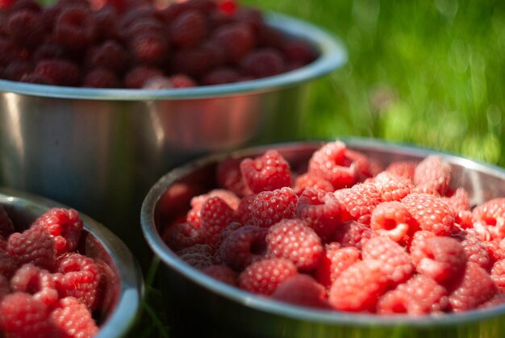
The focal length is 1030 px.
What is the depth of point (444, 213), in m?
0.334
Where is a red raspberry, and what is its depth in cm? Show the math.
Position in the image: (415, 298)
Opposite edges: (377, 304), (446, 292)
Size in the image = √((446 − 377)² + (304 − 292)²) = 70 px
Real size ≈ 2.1 cm
Distance from the camera = focal length × real size ÷ size in the image = 1030 × 2.1 ÷ 70 = 30.9 cm
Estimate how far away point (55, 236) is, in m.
0.336
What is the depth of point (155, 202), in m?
0.357
